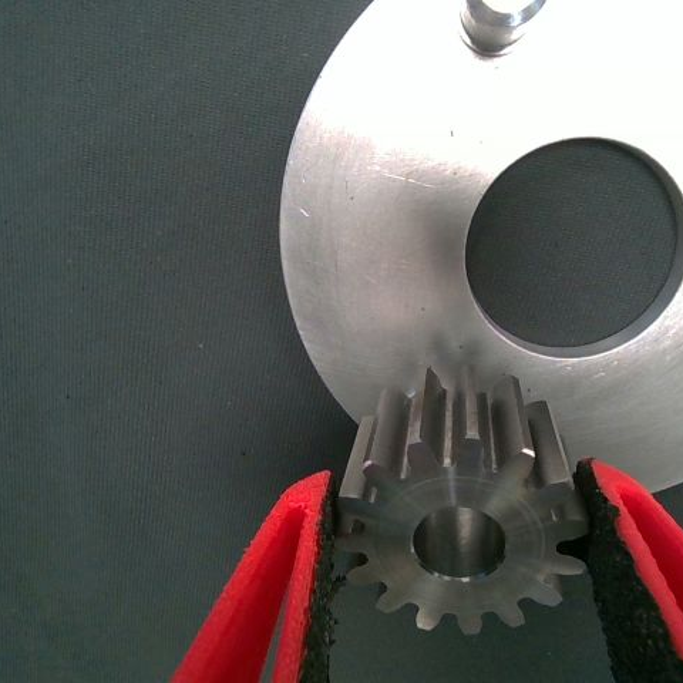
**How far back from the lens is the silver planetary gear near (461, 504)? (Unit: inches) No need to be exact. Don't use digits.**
Three inches.

